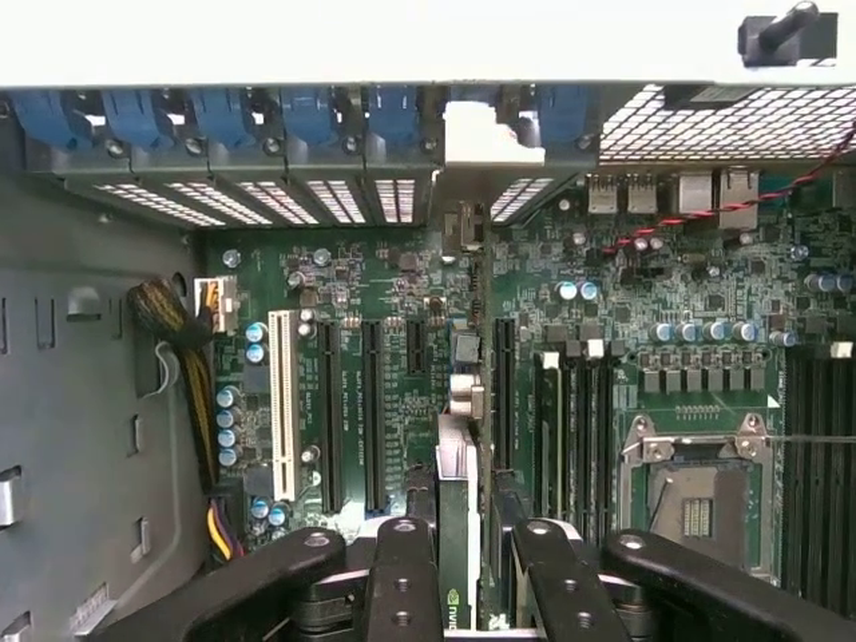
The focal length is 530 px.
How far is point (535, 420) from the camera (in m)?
0.25
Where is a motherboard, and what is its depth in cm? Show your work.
Pixel: (610, 364)
Endpoints: (220, 447), (797, 363)
Size in the image = √((797 − 220)² + (447 − 363)²) = 583 px
True size ≈ 27.7 cm
Depth = focal length × true size ÷ size in the image = 530 × 27.7 ÷ 583 = 25.2 cm
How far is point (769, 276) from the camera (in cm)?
25.3
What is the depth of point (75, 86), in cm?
9.6
